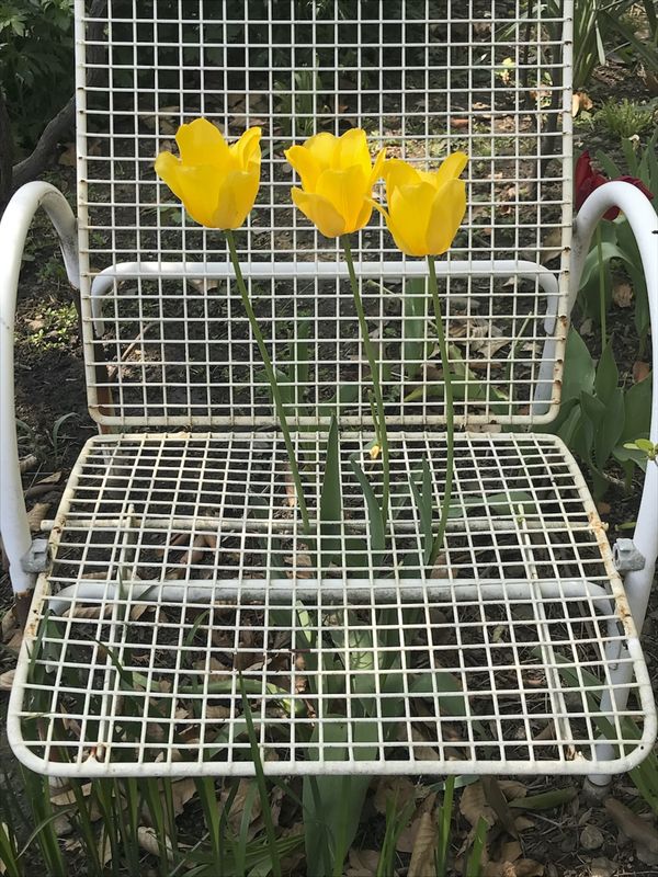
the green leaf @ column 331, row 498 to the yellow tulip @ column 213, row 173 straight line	1 foot
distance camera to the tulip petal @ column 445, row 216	4 feet
